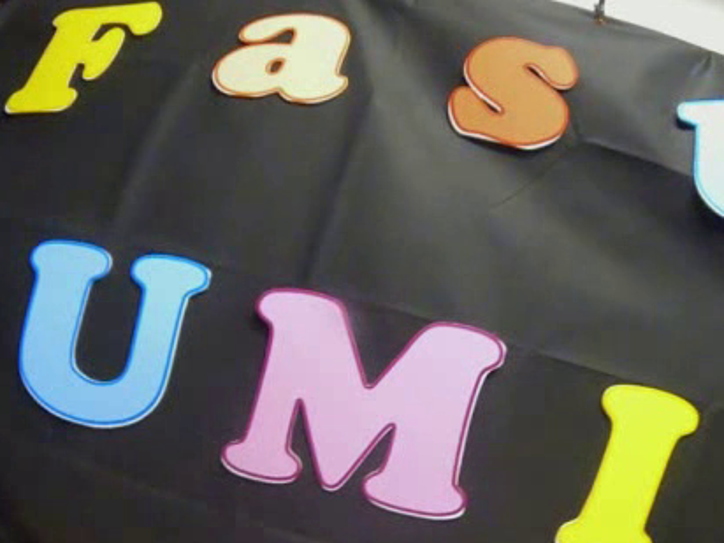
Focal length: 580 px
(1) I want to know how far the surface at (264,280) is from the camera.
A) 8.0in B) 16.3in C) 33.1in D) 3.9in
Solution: C) 33.1in
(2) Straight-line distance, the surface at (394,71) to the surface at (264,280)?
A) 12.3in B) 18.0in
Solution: B) 18.0in
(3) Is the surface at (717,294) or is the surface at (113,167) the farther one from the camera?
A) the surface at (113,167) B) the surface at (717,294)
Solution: A) the surface at (113,167)
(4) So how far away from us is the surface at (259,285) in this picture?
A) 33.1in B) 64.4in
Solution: A) 33.1in
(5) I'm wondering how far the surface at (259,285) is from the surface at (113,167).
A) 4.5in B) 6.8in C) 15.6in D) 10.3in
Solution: C) 15.6in
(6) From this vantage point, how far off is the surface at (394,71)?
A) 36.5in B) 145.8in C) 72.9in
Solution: A) 36.5in
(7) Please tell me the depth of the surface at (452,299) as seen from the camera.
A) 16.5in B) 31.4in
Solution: B) 31.4in
